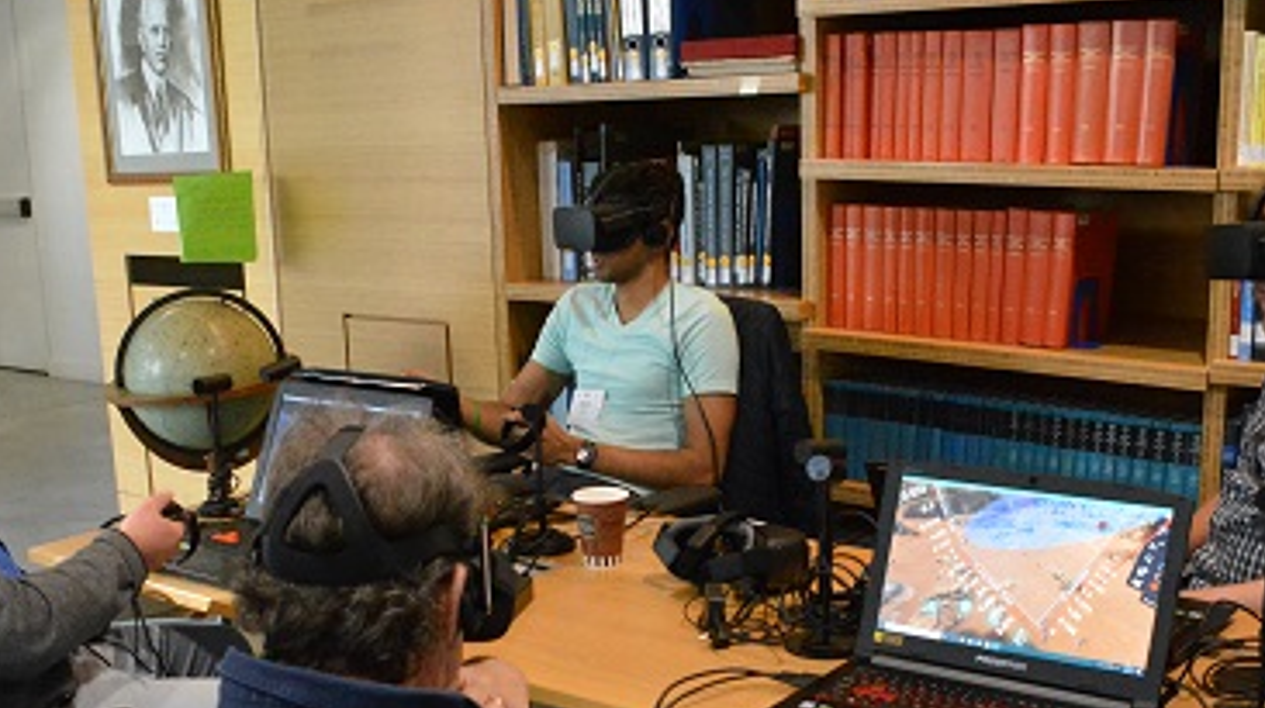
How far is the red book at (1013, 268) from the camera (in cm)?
339.1
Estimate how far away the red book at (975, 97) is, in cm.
333.8
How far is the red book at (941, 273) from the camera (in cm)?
349.8
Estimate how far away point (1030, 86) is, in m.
3.26
